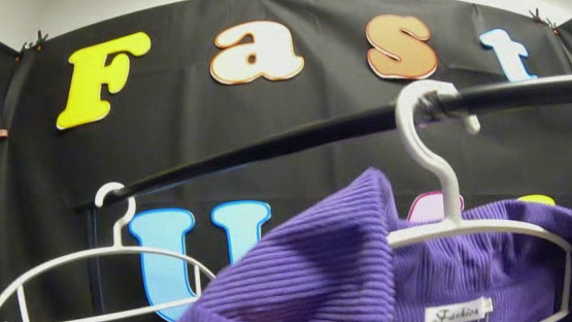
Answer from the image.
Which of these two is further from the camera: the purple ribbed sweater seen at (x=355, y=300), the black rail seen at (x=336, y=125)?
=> black rail
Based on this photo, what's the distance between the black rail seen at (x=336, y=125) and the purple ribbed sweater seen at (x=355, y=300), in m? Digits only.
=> 0.130
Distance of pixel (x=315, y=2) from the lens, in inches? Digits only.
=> 34.8
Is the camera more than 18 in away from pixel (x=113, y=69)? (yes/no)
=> Yes
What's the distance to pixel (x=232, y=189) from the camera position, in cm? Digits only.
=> 70.8
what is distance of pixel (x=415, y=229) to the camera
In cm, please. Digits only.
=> 16.0
